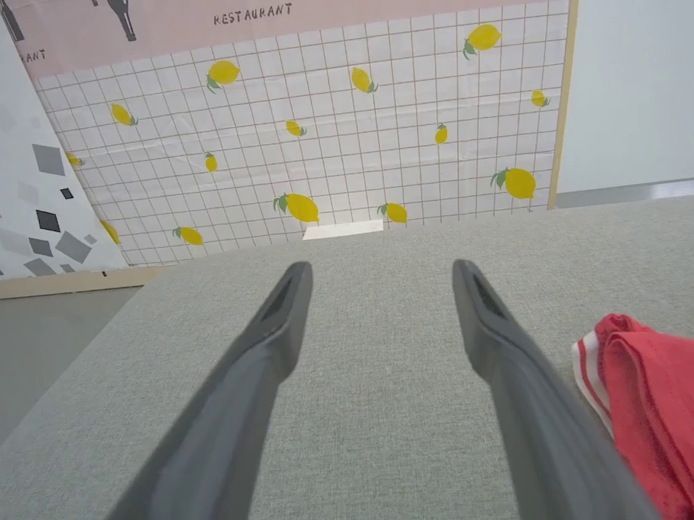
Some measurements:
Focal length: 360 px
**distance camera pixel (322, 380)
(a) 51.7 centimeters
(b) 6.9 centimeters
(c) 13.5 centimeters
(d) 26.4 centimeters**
(d) 26.4 centimeters

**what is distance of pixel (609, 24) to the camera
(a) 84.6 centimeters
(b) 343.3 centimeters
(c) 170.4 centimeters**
(a) 84.6 centimeters

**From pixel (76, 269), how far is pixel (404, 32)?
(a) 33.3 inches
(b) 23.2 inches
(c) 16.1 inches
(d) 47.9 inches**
(d) 47.9 inches

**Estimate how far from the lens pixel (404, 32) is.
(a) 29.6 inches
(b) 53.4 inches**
(a) 29.6 inches

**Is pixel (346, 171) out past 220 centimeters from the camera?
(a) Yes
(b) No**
(b) No

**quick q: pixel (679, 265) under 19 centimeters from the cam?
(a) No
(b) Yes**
(a) No

